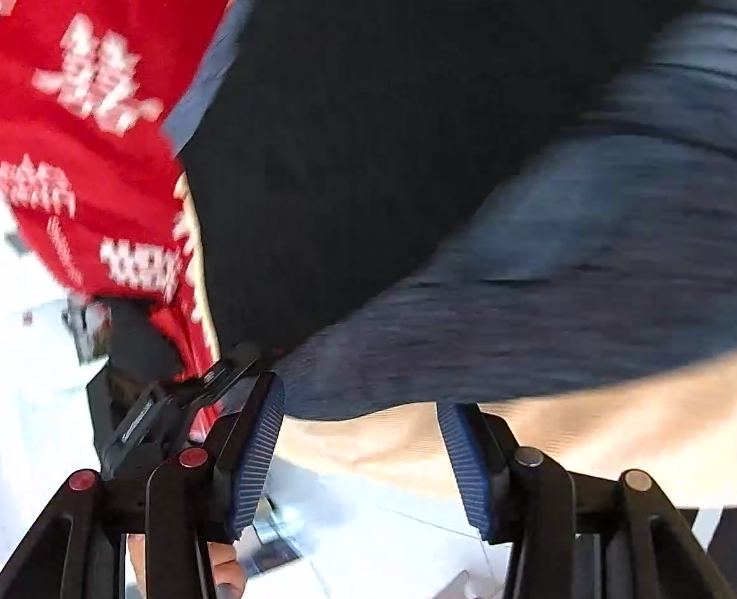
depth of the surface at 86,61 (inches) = 14.1
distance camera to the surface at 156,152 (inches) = 22.4
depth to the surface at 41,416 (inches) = 104.5
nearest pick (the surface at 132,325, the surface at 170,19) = surface at 170,19
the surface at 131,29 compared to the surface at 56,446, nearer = surface at 131,29
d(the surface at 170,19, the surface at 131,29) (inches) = 2.2
